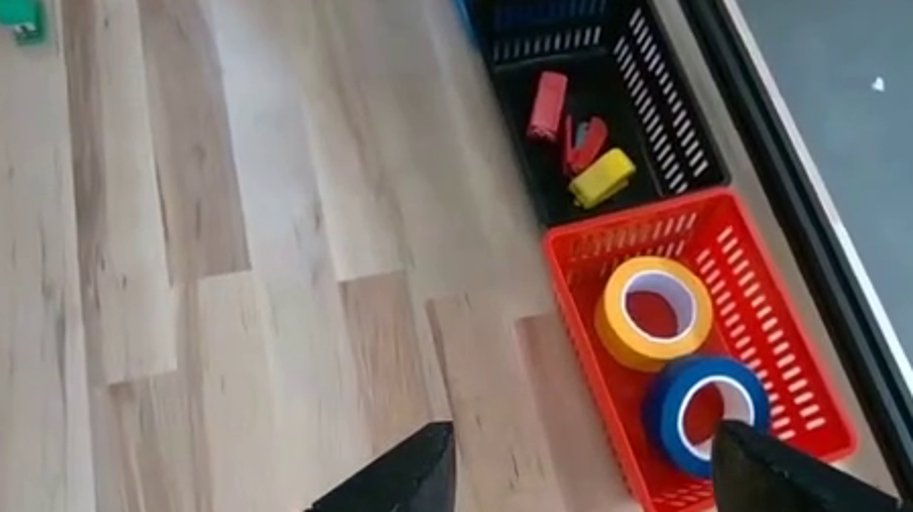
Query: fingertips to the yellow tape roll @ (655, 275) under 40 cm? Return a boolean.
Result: True
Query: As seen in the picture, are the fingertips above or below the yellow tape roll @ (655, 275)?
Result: Below
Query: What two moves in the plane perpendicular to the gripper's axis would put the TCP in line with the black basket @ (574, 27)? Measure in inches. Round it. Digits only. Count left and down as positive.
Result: -1, -4
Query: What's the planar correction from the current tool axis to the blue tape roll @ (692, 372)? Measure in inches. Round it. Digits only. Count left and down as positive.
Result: -3, 3
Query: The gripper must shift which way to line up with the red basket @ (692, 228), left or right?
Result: right
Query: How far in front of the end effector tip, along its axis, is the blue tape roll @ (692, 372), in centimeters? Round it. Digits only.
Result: 21
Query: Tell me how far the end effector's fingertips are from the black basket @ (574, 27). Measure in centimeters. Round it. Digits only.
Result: 38
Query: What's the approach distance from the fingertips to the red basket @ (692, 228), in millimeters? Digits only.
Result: 279
